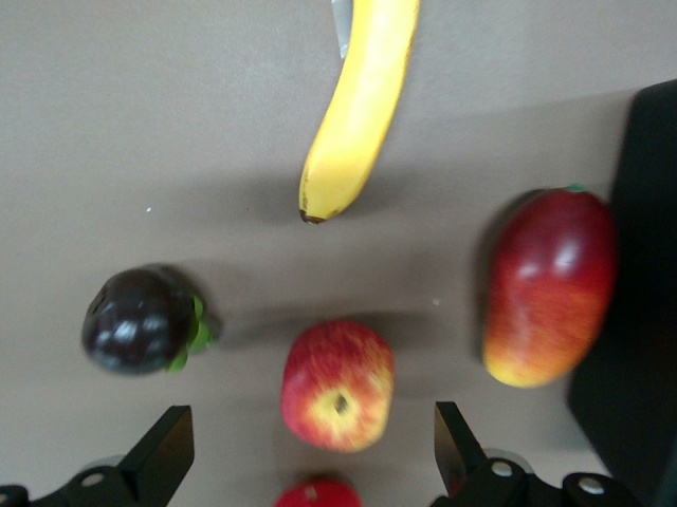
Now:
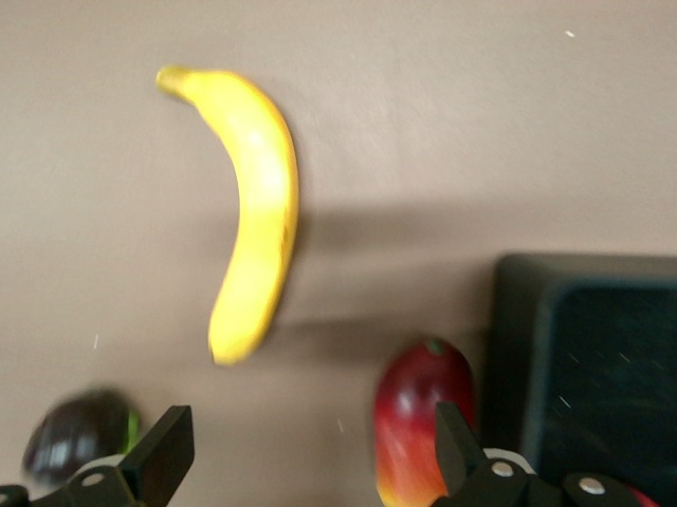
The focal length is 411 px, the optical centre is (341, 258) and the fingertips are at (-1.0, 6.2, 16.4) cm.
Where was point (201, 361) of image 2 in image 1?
[278, 231]
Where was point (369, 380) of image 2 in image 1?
[471, 244]
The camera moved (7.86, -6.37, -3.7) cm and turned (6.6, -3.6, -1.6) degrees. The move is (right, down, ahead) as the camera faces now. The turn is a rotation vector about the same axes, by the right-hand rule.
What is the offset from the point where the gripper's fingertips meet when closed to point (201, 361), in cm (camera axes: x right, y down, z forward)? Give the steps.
Match in image 1: (278, 231)
Lens distortion: small
Corrected for the turn = (278, 231) rotated by (-6.6, 3.6, 1.6) degrees = (304, 277)
Shift in x = 304 - 201 = 103 px
Pixels from centre = 304 - 341 = -37 px
Depth = (focal length · move right - pixels from centre · move ahead) / shift = (411 · 7.86 - (-37) · (-3.7)) / 103 = (3230.46 - 136.9) / 103 = 3093.56 / 103 = 30.0 cm
Right of the camera = (x - centre x) · depth / focal length = (201 - 341) · 30.0 / 411 = -10.2 cm
Down from the camera = (y - centre y) · depth / focal length = (361 - 258) · 30.0 / 411 = 7.5 cm
From the fingertips = (right, down, depth) - fingertips = (-10.2, 7.5, 30.0) - (-1.0, 6.2, 16.4) = (-9.2, 1.3, 13.6) cm
Between the fingers? no
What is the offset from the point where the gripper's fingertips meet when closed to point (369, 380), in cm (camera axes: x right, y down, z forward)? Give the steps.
Match in image 1: (471, 244)
Lens distortion: small
Corrected for the turn = (471, 244) rotated by (-6.6, 3.6, 1.6) degrees = (500, 296)
Shift in x = 500 - 369 = 131 px
Pixels from centre = 500 - 341 = 159 px
Depth = (focal length · move right - pixels from centre · move ahead) / shift = (411 · 7.86 - 159 · (-3.7)) / 131 = (3230.46 - (-588.3)) / 131 = 3818.76 / 131 = 29.2 cm
Right of the camera = (x - centre x) · depth / focal length = (369 - 341) · 29.2 / 411 = 2.0 cm
Down from the camera = (y - centre y) · depth / focal length = (380 - 258) · 29.2 / 411 = 8.7 cm
From the fingertips = (right, down, depth) - fingertips = (2.0, 8.7, 29.2) - (-1.0, 6.2, 16.4) = (3.0, 2.5, 12.8) cm
Between the fingers? no
